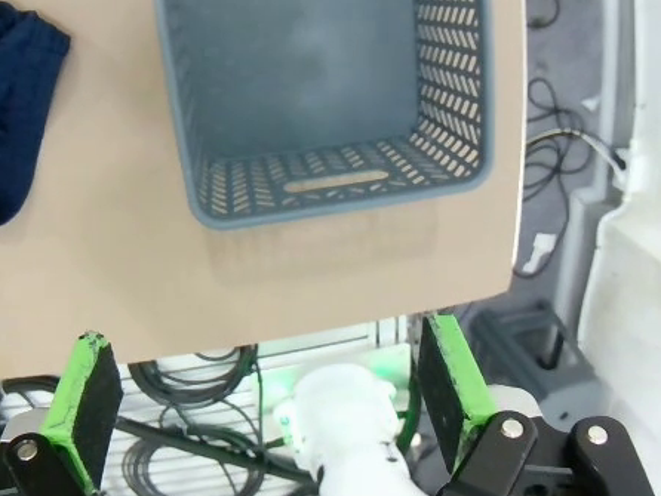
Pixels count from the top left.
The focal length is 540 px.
Q1. Determine whether point (531, 299) or point (646, 126) is closer to the camera.
A1. Point (646, 126).

Q2. Point (85, 37) or point (553, 271): which one is farther away from the camera?
A2. Point (553, 271).

Q3. What's the difference between how far point (648, 188) is and how far point (28, 8) is from the camera (metres)?
A3. 1.2 meters.

